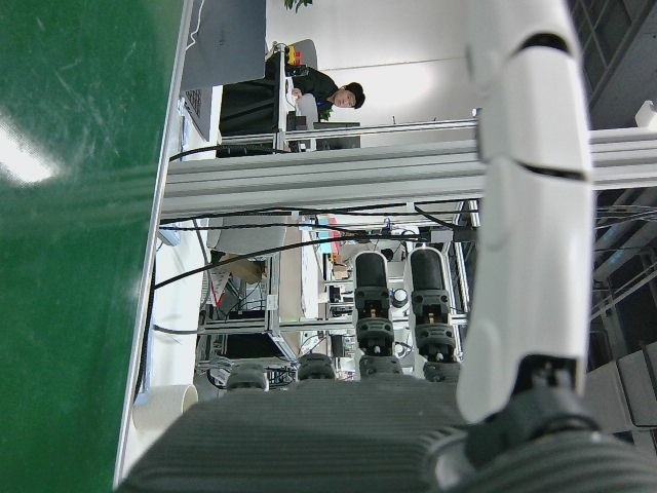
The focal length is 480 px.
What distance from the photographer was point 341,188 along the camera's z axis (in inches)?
21.01

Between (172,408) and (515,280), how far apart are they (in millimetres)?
887

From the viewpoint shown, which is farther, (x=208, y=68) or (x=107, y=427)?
(x=208, y=68)

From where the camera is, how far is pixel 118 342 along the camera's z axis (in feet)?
0.983

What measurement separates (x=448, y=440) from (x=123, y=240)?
26.8 cm

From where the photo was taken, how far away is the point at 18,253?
0.693ft

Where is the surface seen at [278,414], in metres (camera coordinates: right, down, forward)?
(-0.012, 0.040, 0.115)

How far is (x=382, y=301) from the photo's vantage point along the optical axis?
0.863ft

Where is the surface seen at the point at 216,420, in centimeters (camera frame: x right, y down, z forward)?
(-2.7, 4.1, 11.3)

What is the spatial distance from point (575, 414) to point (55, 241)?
0.783 ft

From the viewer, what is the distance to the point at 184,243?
115.9 centimetres

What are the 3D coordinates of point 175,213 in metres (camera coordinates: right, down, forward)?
(-0.179, -0.043, 0.551)

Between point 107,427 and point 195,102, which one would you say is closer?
point 107,427

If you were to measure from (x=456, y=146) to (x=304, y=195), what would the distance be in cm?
18.0

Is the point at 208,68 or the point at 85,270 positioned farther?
the point at 208,68

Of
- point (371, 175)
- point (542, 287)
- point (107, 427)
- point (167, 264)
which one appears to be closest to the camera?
point (542, 287)

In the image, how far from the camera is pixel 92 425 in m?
0.265

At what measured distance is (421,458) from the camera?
0.319 feet

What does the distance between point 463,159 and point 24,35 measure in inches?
16.75

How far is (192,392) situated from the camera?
0.948 meters

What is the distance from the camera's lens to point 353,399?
12.4cm

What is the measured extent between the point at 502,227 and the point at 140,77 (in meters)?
0.324

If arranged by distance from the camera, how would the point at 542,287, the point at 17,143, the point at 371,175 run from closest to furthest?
the point at 542,287
the point at 17,143
the point at 371,175
